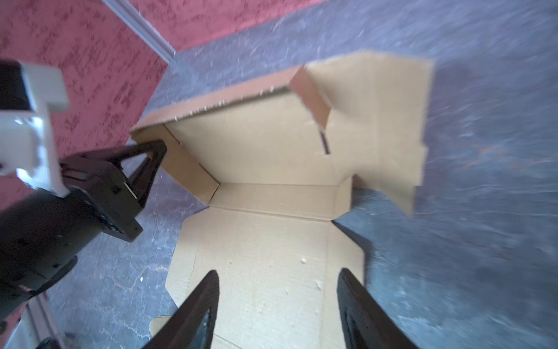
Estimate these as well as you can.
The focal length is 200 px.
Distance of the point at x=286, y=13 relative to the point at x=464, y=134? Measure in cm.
42.6

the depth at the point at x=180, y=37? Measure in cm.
63.6

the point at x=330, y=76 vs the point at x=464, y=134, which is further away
point at x=464, y=134

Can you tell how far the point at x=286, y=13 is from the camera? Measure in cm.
44.8

